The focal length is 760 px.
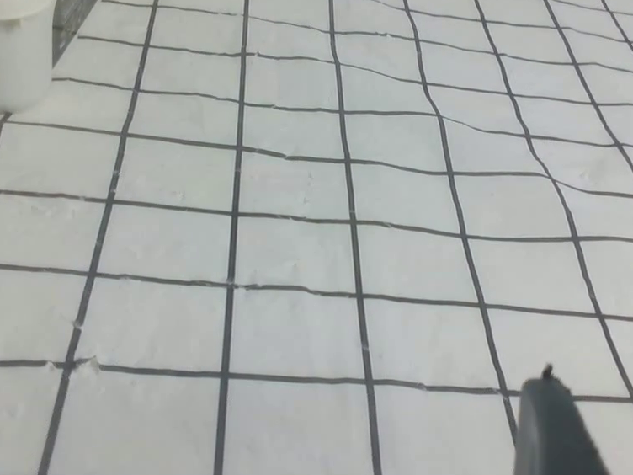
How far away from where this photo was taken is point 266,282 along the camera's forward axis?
1.018 ft

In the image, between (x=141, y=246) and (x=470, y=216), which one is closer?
(x=141, y=246)

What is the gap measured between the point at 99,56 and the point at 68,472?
0.834 ft

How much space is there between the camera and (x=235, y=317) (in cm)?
29.5

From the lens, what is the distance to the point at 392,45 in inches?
18.51

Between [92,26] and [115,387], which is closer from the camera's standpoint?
[115,387]

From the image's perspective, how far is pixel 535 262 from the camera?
1.099 ft

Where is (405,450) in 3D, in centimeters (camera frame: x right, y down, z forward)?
(3.0, 7.2, 25.8)

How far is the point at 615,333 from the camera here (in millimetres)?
308

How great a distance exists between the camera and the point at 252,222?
33.6 centimetres

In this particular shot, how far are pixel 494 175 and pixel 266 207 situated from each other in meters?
0.119

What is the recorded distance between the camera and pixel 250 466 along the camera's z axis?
0.816 ft

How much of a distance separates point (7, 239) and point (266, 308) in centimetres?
11.0

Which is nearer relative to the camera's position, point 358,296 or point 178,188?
point 358,296

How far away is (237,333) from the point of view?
28.9 cm

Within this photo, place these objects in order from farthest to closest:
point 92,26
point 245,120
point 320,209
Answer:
point 92,26 → point 245,120 → point 320,209

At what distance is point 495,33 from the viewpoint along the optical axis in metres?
0.497

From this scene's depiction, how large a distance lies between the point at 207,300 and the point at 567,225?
173mm

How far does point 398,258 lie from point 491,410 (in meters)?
0.081

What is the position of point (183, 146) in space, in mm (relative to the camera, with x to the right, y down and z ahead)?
(-64, -44, 372)

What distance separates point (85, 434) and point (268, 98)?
0.218 m

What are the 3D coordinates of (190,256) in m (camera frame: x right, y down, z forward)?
(-0.052, 0.008, 0.317)

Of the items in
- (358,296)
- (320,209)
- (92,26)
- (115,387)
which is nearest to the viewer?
(115,387)
